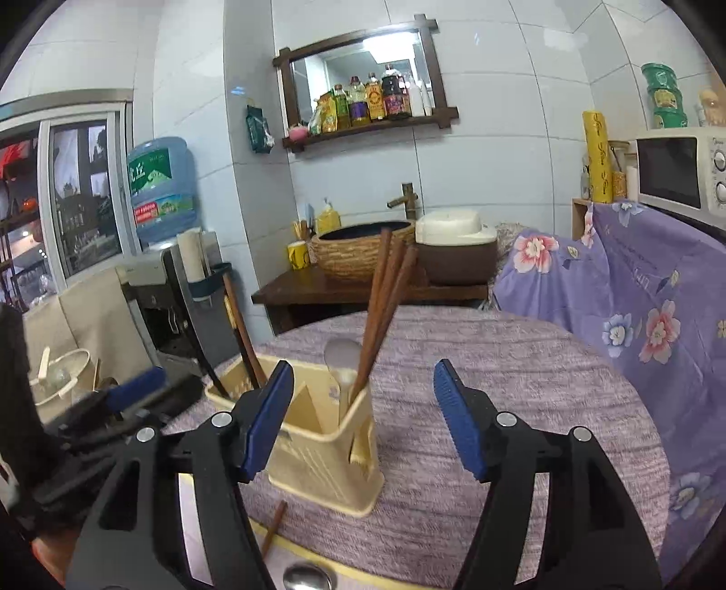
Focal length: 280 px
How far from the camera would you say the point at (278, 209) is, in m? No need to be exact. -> 1.13
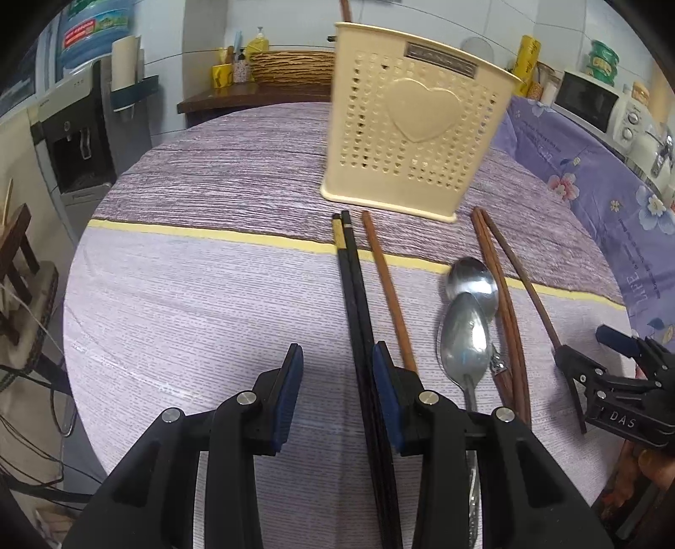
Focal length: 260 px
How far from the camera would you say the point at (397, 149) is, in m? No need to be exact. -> 0.18
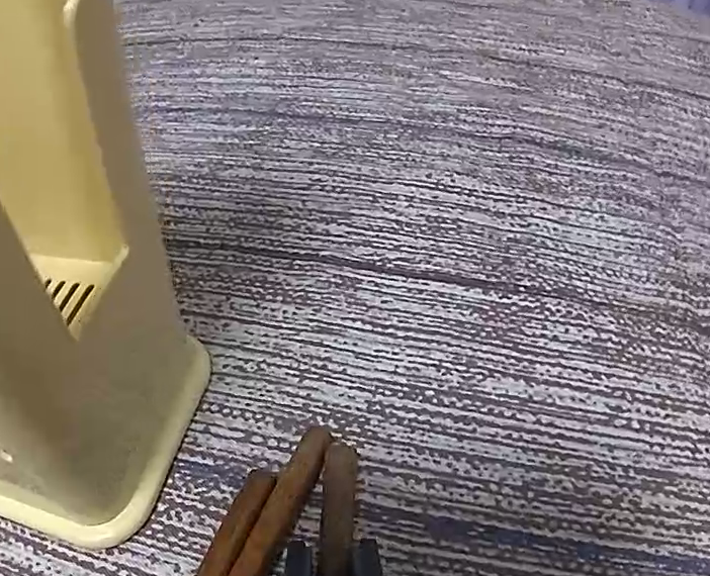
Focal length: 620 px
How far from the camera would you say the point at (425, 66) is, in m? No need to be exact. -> 0.28
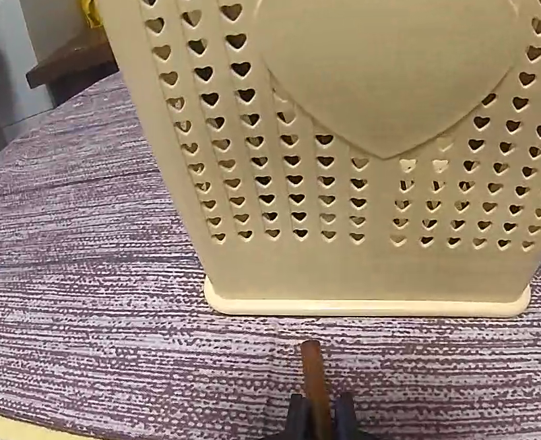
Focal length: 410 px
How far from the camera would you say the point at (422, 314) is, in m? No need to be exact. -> 0.14
